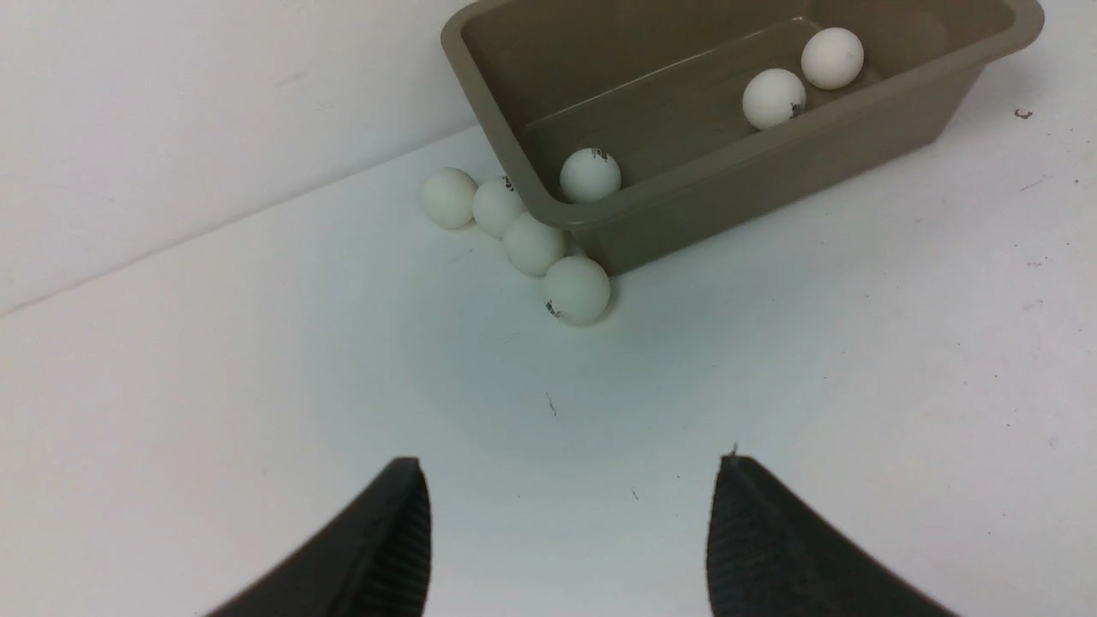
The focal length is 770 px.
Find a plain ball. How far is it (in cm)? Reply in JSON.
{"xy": [577, 281], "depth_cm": 43.0}
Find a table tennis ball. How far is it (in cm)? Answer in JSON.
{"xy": [775, 95], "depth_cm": 47.8}
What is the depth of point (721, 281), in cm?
45.8
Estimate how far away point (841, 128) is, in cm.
40.8
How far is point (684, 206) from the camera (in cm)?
41.7
